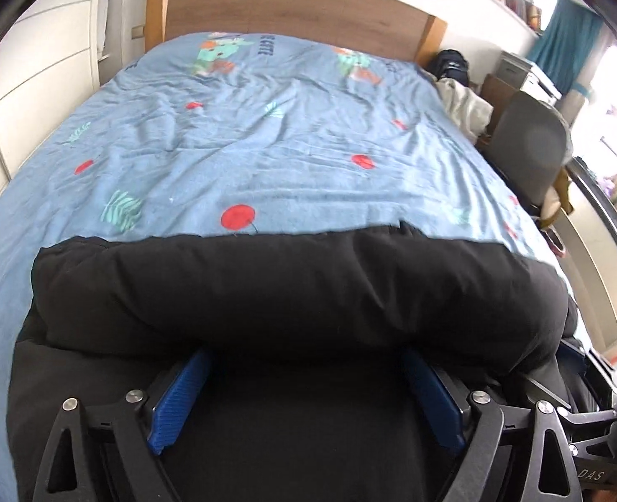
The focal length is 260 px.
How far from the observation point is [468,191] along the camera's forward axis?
19.46 inches

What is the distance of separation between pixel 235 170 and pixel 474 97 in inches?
52.88

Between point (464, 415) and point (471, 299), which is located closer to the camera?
point (464, 415)

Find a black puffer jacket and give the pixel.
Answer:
(295, 287)

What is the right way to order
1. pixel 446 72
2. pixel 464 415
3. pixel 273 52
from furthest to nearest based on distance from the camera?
pixel 446 72, pixel 273 52, pixel 464 415

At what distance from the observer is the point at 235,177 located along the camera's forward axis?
35.2 centimetres

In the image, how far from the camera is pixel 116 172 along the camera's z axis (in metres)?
0.327

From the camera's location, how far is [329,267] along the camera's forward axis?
8.8 centimetres

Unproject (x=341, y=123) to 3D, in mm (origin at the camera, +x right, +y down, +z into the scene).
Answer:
(75, -297, 546)

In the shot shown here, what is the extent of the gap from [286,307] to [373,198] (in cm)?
33.9

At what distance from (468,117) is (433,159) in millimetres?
843

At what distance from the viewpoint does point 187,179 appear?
1.076ft

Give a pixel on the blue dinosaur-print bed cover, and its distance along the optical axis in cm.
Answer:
(261,145), 42.4 cm

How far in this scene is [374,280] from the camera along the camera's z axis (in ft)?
0.291

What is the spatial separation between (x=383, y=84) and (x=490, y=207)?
0.654 m

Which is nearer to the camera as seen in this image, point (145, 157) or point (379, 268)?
point (379, 268)

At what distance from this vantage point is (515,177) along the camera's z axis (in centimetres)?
90.2

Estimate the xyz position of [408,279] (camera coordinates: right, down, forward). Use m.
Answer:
(0.036, 0.010, 0.087)

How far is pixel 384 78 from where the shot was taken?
850 millimetres
